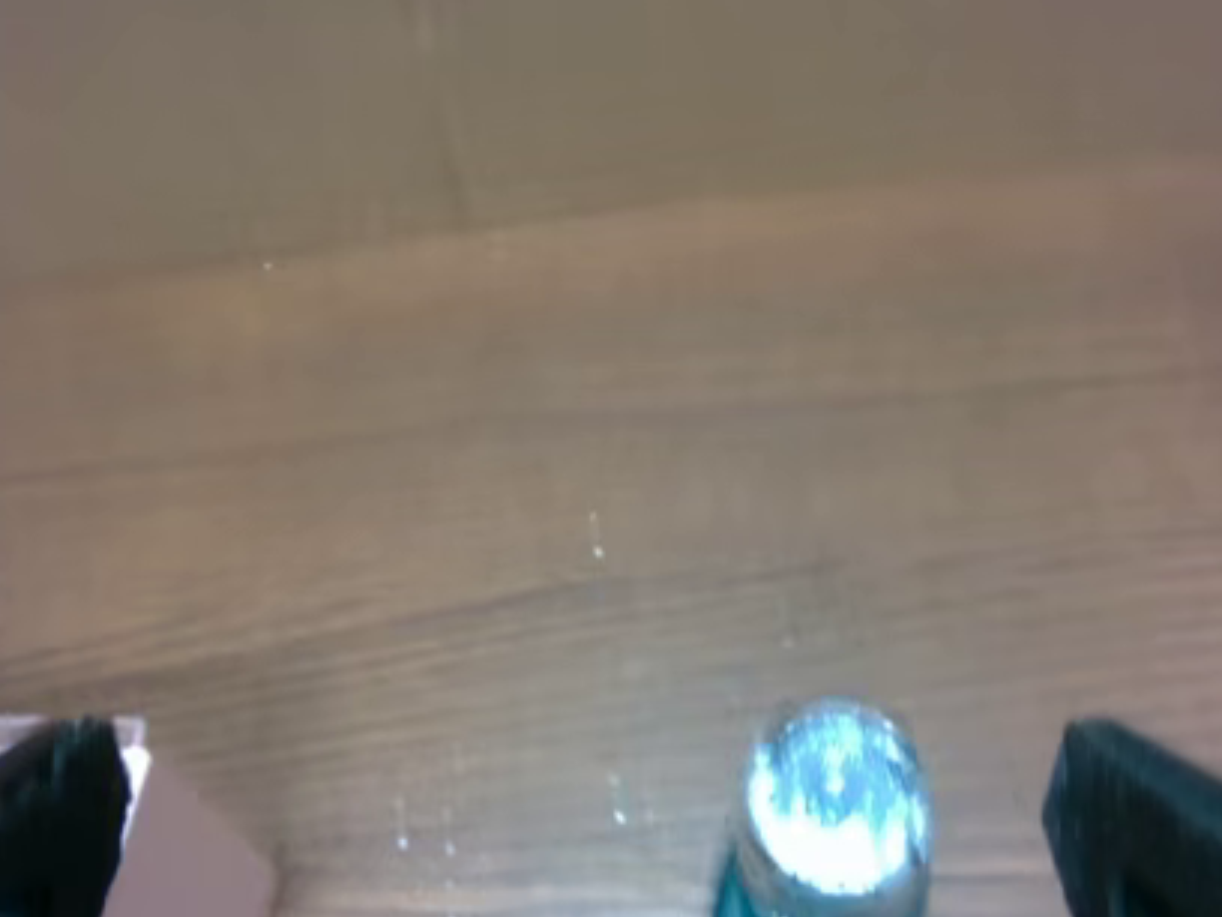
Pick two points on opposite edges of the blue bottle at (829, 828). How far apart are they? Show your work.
True size ~ 3.2 cm
Edge pixels: (732, 828), (932, 828)
Size in the image = 932 - 732 = 200 px
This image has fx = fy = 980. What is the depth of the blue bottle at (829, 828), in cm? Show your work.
Distance = focal length * true size / size in the image = 980 * 3.2 / 200 = 15.7 cm
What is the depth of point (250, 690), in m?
0.39
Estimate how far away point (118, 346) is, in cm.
54.6
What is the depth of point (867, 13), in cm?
48.2
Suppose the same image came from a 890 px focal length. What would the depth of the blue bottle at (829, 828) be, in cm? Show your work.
Distance = focal length * true size / size in the image = 890 * 3.2 / 200 = 14.2 cm
